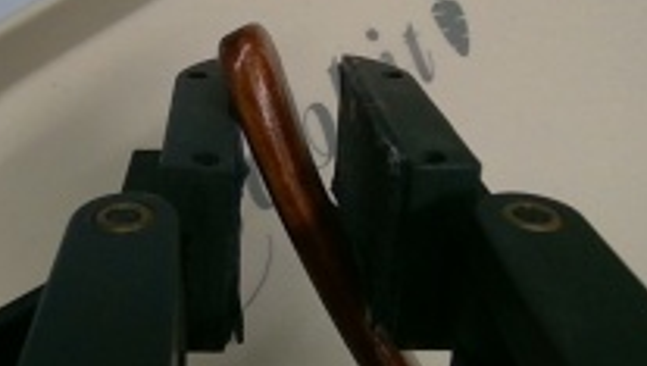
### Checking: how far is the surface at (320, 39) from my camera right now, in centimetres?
14.7 cm

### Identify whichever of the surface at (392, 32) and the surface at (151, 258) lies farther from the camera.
the surface at (392, 32)

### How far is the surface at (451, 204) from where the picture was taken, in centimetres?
7.5 cm

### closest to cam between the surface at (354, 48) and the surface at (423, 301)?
the surface at (423, 301)

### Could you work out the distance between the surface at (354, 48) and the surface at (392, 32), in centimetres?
1.1 cm

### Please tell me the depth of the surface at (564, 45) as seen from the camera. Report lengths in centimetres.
17.1 cm

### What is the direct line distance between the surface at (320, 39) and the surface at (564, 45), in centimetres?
6.4 cm

